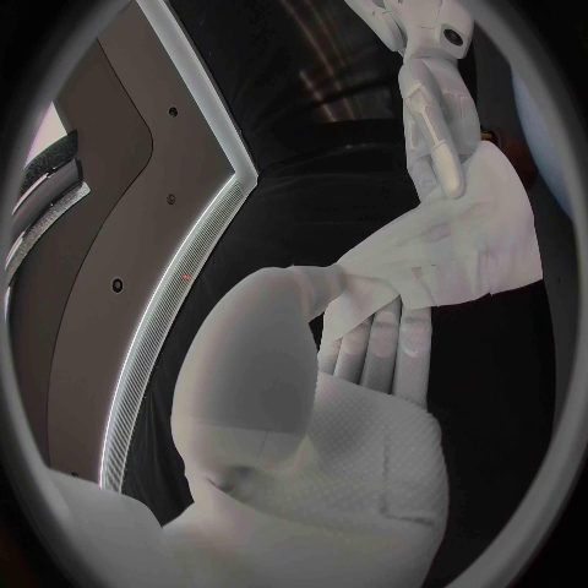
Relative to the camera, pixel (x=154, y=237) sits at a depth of 33.9 inches.
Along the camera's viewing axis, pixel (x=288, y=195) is 42.9 inches out.
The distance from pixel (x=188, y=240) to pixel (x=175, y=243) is 3.7 inches.
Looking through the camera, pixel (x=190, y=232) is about 42.2 inches away.
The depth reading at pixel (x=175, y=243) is 39.3 inches.
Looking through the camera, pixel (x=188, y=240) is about 41.9 inches away.
